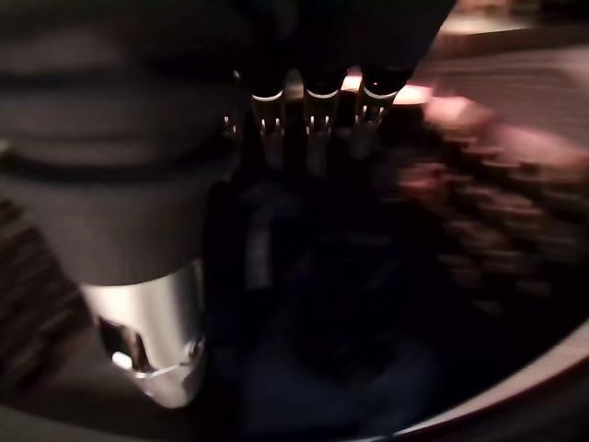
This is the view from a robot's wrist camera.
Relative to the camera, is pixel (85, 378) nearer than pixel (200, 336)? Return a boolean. False
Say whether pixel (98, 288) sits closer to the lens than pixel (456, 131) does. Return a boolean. True
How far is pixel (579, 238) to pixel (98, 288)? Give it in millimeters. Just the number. 183
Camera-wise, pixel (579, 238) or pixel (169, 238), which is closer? pixel (169, 238)
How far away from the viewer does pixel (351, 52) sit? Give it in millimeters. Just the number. 69
